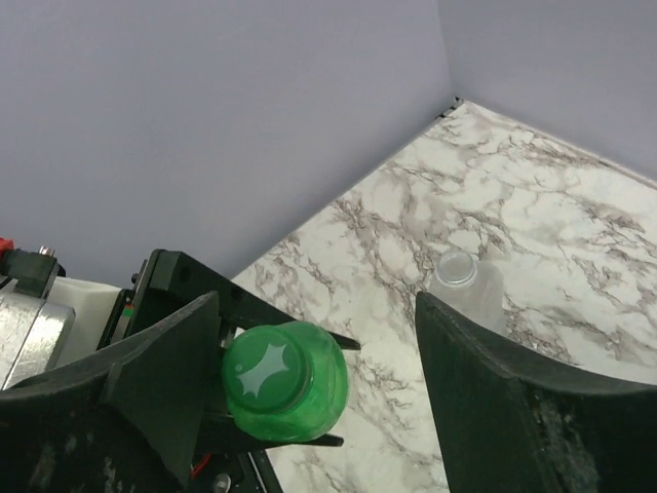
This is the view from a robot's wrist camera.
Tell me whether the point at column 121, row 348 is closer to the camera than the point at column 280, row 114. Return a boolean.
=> True
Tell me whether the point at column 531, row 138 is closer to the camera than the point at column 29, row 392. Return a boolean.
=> False
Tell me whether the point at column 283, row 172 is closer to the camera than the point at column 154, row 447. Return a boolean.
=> False
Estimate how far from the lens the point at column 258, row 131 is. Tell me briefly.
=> Approximately 70.9 centimeters.
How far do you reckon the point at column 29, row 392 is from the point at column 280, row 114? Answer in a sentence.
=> They're about 70.0 centimeters apart.
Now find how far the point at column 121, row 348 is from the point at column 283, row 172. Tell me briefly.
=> Straight line: 71.3 centimeters.
